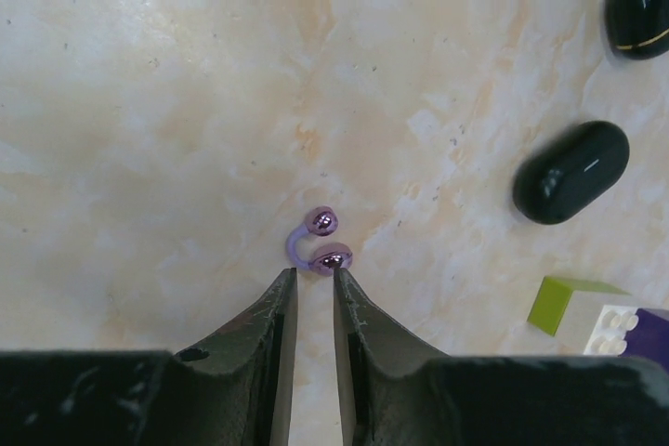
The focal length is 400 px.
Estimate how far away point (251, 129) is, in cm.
15.4
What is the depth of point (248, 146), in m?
0.15
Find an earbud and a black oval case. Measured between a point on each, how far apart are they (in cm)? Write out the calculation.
Earbud: pixel (321, 222), depth: about 17.5 cm
Black oval case: pixel (564, 177), depth: about 19.4 cm
Offset across the image: about 12.0 cm
Depth offset = 19.4 - 17.5 = 1.9 cm
Straight-line distance = sqrt(offset across the image^2 + depth offset^2) = sqrt(12.0^2 + 1.9^2) = 12.1 cm
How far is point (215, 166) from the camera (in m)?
0.15
